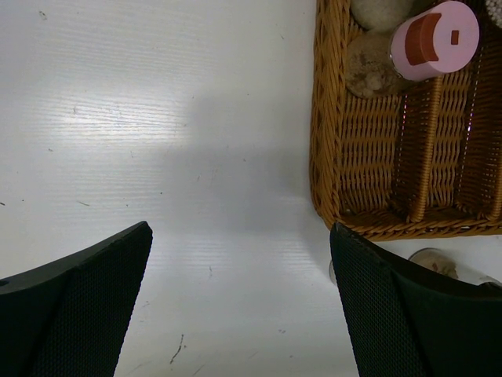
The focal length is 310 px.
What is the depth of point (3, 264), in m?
0.30
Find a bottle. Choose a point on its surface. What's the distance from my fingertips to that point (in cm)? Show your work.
Where the fingertips would meet: pixel (238, 226), depth ≈ 14.9 cm
Bottle: pixel (434, 43), depth ≈ 21.0 cm
Forward = object depth - fingertip depth = 21.0 - 14.9 = 6.1 cm
Right of the fingertips ≈ 13.3 cm
Down from the fingertips ≈ -11.8 cm
Distance = √(forward² + right² + down²) = √(6.1² + 13.3² + (-11.8)²) = 18.8 cm
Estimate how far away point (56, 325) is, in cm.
7.9
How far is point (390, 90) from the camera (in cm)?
29.9
